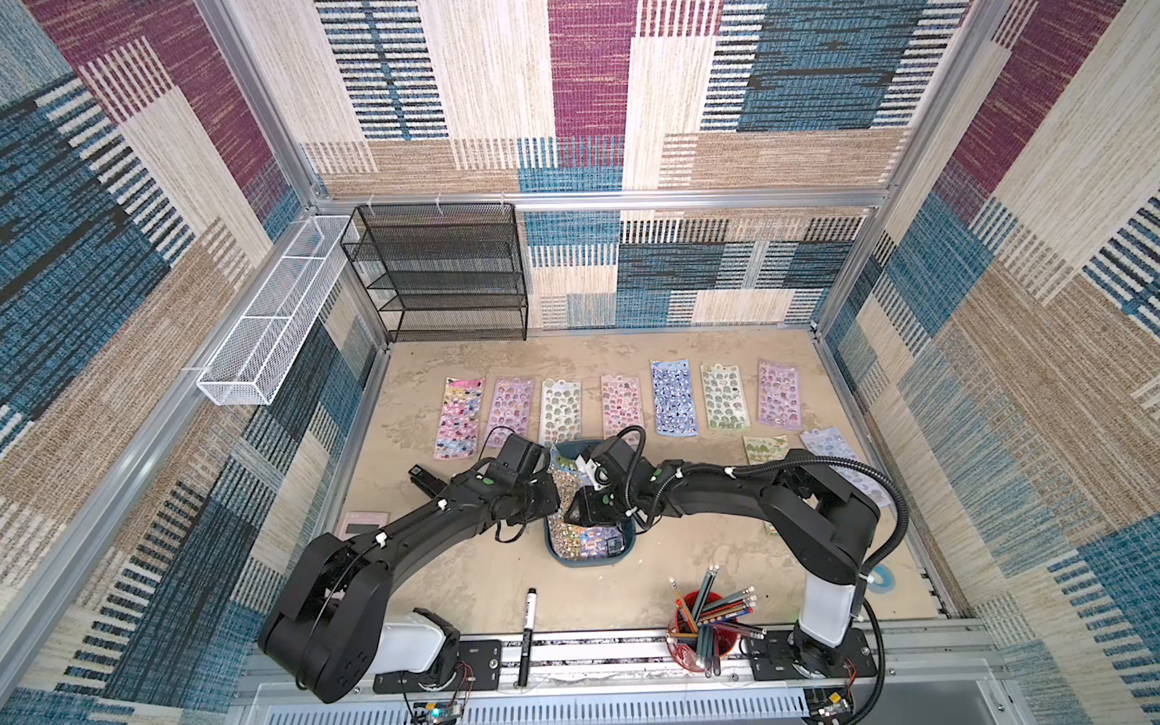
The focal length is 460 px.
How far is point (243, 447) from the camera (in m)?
0.758
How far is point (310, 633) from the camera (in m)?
0.413
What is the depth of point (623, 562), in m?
0.855
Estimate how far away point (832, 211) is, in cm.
101.2
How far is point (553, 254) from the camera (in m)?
1.096
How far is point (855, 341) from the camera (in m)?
1.125
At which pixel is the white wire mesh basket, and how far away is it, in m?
(257, 356), 0.728 m
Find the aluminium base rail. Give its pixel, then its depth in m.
(577, 668), 0.757 m
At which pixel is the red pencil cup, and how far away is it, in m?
(703, 629), 0.725 m
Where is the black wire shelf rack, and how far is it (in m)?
(428, 272), 1.121 m
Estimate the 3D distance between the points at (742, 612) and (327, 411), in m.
0.906
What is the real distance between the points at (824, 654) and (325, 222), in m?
1.179
